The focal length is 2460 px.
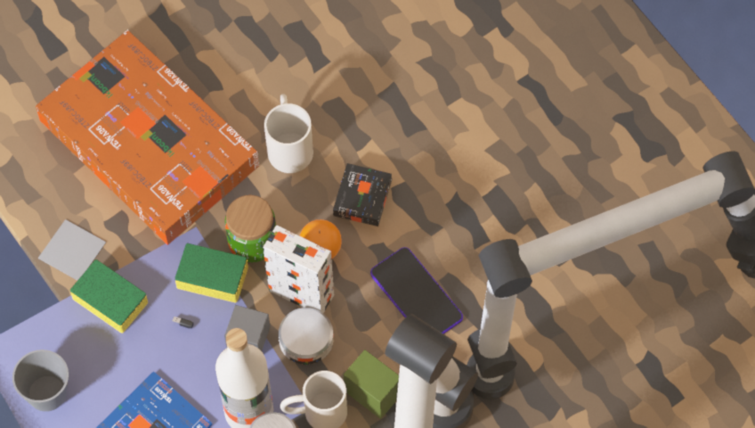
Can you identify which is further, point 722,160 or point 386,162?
point 386,162

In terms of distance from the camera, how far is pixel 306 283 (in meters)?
3.78

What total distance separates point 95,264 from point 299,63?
49.2 centimetres

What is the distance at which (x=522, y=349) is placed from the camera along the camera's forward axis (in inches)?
151.41

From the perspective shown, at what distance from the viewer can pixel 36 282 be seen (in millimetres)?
4794

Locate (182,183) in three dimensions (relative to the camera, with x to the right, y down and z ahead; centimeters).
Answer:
(-31.0, -4.9, 391.3)

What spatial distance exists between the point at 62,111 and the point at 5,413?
918 millimetres

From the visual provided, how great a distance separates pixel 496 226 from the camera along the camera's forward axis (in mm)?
3934

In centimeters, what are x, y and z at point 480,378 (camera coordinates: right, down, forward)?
(15.9, 25.3, 378.9)

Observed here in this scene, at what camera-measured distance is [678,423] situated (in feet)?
12.44

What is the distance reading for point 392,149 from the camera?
399.5 centimetres

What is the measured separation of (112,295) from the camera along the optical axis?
3.85 m

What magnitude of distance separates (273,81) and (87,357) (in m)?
0.56

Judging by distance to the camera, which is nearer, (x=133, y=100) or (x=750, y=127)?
(x=133, y=100)

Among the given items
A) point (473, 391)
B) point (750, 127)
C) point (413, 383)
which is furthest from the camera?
point (750, 127)

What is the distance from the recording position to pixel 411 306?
12.696 feet

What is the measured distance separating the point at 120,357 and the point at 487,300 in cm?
65.2
